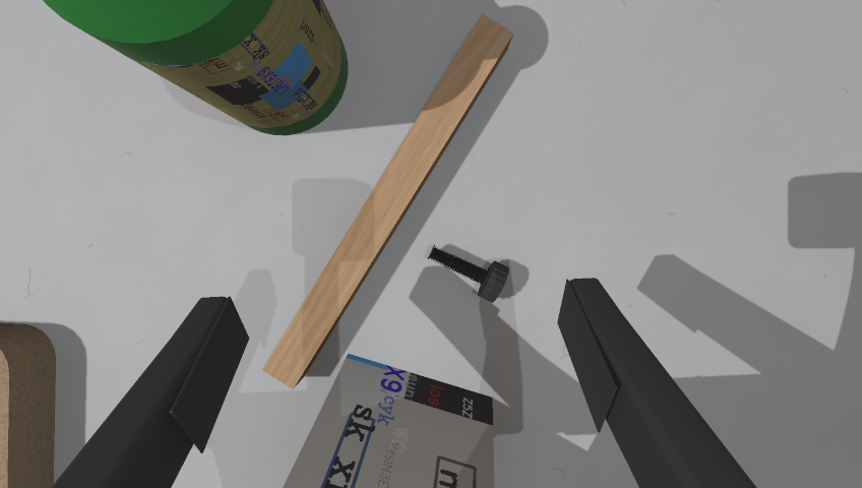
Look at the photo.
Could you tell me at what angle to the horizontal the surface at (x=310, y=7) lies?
90 degrees.
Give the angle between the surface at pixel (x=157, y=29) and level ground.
54 degrees.
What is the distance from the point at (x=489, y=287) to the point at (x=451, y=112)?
0.08 metres.
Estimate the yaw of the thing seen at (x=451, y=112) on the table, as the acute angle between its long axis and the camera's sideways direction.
58 degrees.
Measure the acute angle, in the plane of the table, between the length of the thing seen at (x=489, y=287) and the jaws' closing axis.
28 degrees.
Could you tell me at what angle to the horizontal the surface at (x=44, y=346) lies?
90 degrees.
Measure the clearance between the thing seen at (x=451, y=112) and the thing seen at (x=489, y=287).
0.02 metres.
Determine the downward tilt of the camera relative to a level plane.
89 degrees.
